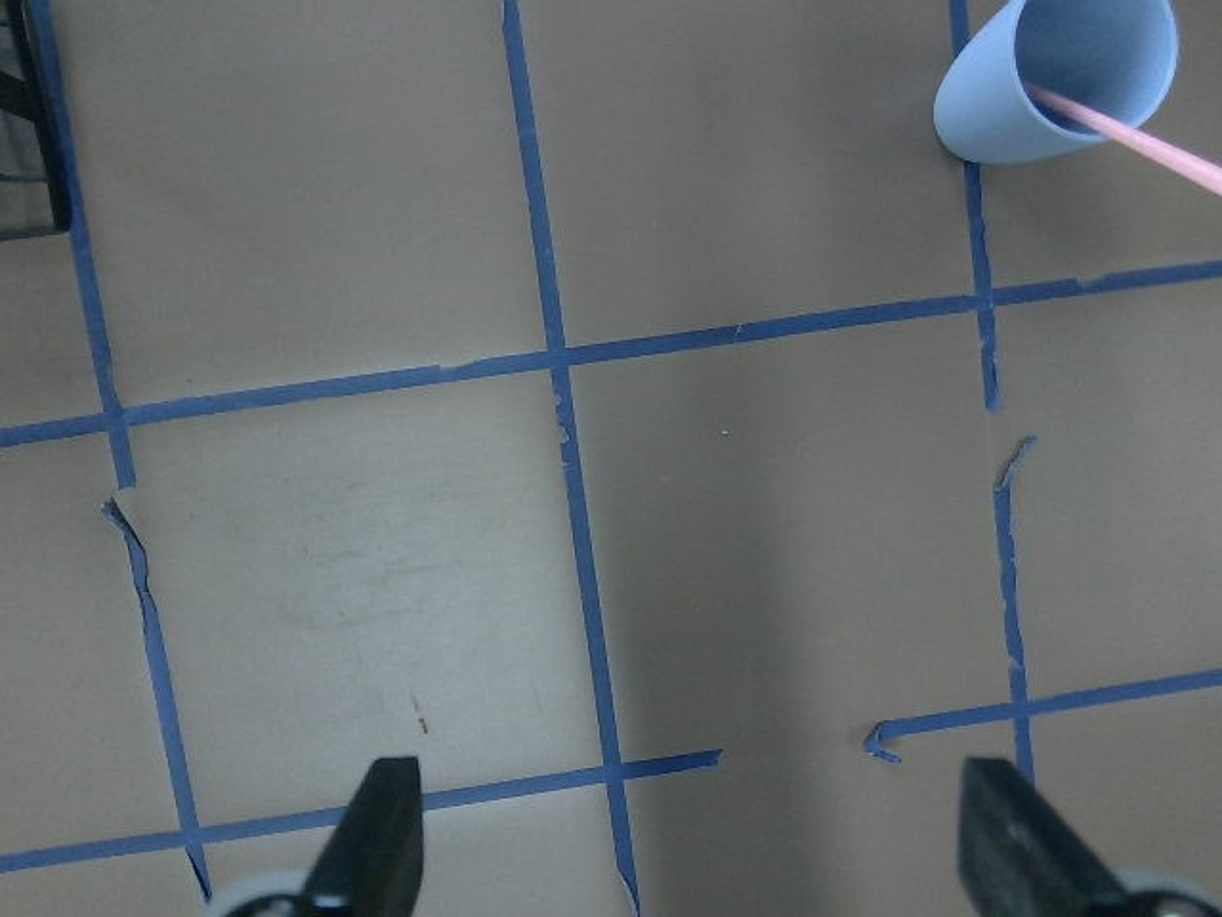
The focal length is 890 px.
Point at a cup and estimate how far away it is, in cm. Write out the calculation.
Position in the image: (1012, 115)
Edge pixels: (942, 83), (1173, 83)
Apparent size = 1173 − 942 = 231 px
Real size ≈ 10.5 cm
Depth = focal length × real size / apparent size = 890 × 10.5 / 231 = 40.5 cm
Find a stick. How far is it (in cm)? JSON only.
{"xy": [1146, 144], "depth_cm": 37.4}
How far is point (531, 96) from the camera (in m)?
0.476
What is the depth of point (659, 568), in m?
0.504
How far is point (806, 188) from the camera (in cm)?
48.9
